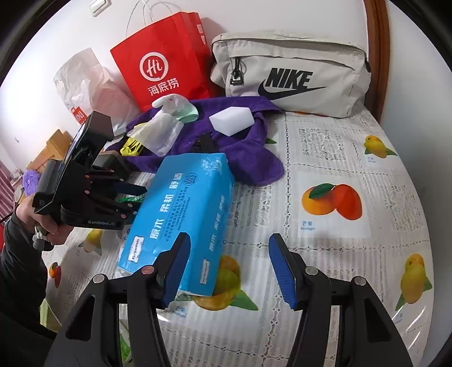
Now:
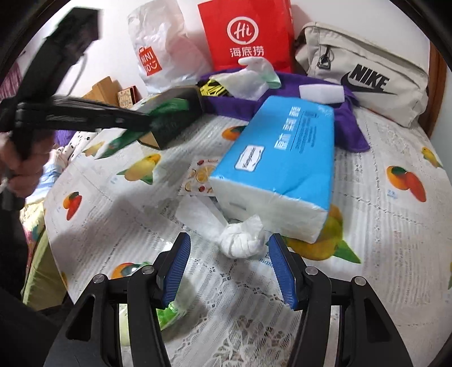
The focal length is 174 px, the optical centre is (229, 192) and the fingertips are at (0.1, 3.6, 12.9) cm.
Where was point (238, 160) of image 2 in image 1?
[129, 253]
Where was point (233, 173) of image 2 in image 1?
[128, 264]
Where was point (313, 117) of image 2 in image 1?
[190, 184]
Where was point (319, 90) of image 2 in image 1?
[224, 121]
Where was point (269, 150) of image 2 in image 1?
[147, 240]
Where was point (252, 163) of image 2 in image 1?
[136, 255]
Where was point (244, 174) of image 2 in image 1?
[133, 265]
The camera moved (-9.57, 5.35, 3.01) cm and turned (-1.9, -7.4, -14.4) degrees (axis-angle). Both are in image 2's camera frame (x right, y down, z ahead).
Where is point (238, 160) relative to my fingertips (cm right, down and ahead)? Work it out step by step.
In image 1: (129, 253)
Lens distortion: too large to triangulate
Estimated depth ≈ 12.7 cm
Right of the camera = (x - centre x) · depth / focal length = (238 - 229) · 12.7 / 174 = 0.7 cm
Down from the camera = (y - centre y) · depth / focal length = (160 - 192) · 12.7 / 174 = -2.3 cm
From the fingertips = (right, down, depth) - fingertips = (0.7, -2.3, 12.7) - (0.1, 3.6, 12.9) = (0.6, -5.9, -0.2) cm
Between the fingers? no
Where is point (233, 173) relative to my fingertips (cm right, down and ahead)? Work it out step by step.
In image 1: (128, 264)
Lens distortion: too large to triangulate
Estimated depth ≈ 12.1 cm
Right of the camera = (x - centre x) · depth / focal length = (233 - 229) · 12.1 / 174 = 0.3 cm
Down from the camera = (y - centre y) · depth / focal length = (173 - 192) · 12.1 / 174 = -1.3 cm
From the fingertips = (right, down, depth) - fingertips = (0.3, -1.3, 12.1) - (0.1, 3.6, 12.9) = (0.2, -4.9, -0.8) cm
Between the fingers? no
